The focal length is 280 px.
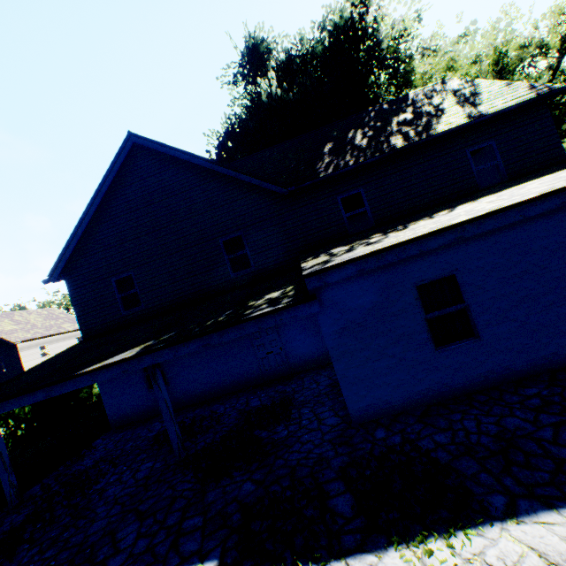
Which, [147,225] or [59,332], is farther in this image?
[59,332]

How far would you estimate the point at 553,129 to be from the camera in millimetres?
10250

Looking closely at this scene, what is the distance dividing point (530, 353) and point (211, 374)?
10.2 metres

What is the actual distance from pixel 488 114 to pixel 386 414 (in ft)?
36.5

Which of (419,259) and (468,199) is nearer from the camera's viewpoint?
(419,259)

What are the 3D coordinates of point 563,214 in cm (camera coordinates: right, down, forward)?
(565, -138, 570)

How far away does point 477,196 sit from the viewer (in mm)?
8766

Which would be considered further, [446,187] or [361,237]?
[446,187]

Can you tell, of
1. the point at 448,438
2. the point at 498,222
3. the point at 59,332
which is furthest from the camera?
the point at 59,332

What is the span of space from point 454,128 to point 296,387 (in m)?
10.8

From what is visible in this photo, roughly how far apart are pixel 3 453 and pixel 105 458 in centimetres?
256

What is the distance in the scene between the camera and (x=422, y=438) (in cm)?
504

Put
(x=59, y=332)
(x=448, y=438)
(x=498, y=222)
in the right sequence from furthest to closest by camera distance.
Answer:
1. (x=59, y=332)
2. (x=498, y=222)
3. (x=448, y=438)

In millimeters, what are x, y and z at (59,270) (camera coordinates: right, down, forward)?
(-9389, -539, 11898)

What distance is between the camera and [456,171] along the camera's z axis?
1060 centimetres

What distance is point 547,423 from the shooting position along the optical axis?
14.5ft

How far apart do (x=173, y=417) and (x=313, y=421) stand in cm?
356

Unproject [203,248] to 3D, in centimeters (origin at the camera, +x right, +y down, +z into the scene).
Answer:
(-326, -140, 1166)

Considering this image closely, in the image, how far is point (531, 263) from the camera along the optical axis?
18.9ft

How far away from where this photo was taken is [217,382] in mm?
11648

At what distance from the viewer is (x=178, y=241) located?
11766 millimetres

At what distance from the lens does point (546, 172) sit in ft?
28.8

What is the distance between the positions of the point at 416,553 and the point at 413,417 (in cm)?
279
